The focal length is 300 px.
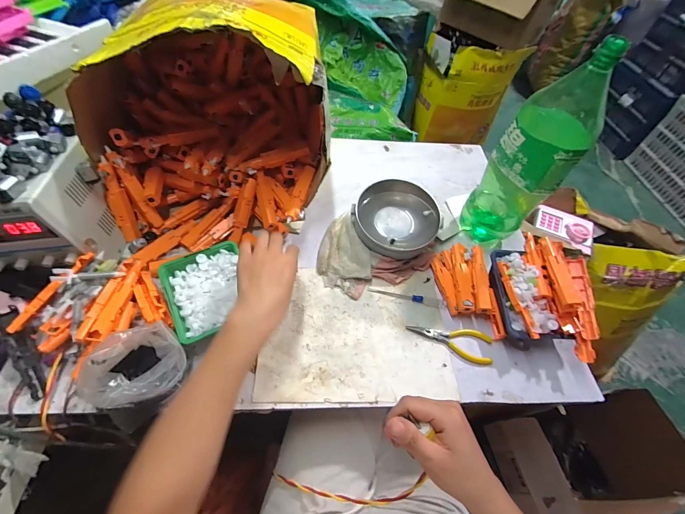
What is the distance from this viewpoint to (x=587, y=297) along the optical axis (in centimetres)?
42.9

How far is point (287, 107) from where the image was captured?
55.5 centimetres

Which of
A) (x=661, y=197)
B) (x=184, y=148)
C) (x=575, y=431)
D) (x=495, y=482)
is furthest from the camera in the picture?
(x=661, y=197)

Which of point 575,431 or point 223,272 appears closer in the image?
point 223,272

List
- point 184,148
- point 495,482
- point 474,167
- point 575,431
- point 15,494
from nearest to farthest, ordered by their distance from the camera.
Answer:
point 495,482, point 15,494, point 184,148, point 474,167, point 575,431

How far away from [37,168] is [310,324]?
0.39m

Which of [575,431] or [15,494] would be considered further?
[575,431]

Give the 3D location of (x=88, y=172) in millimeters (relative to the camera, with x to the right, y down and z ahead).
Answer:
(-341, -114, 402)

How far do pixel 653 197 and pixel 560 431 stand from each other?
1.25m

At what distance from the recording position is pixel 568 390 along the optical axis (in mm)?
425

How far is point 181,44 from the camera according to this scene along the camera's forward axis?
495 millimetres

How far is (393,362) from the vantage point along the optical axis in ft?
1.41

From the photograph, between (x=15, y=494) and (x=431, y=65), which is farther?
(x=431, y=65)

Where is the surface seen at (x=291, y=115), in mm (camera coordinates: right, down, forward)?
(-95, -265, 561)

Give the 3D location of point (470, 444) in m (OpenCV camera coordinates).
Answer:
(0.115, 0.169, 0.271)

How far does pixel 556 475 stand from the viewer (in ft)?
2.21

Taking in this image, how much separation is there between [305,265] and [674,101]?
70.90 inches

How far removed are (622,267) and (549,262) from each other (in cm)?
17.8

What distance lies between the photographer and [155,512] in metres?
0.24

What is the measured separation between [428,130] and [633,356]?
112.6 cm

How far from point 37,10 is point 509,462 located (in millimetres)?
1395

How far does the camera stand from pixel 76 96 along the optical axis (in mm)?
362

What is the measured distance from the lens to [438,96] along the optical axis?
1046 millimetres
